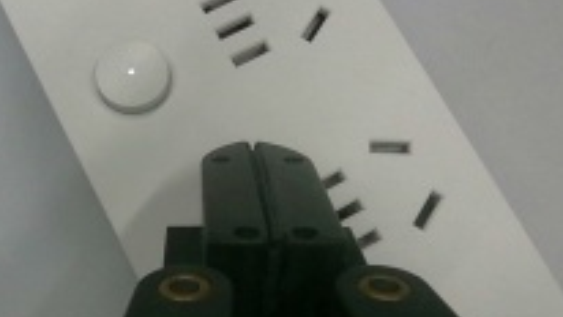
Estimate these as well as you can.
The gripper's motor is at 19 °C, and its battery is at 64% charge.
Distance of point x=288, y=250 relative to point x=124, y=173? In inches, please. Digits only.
1.8

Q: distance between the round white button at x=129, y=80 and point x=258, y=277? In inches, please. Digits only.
2.1

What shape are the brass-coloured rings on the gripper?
Round, like rings.

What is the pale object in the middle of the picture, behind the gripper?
It is a white power strip with socket slots.

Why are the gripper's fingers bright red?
They aren't red; the gripper's fingers are black or dark grey.

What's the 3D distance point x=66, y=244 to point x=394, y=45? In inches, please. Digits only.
3.3

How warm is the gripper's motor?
The gripper's motor is at 19 °C.

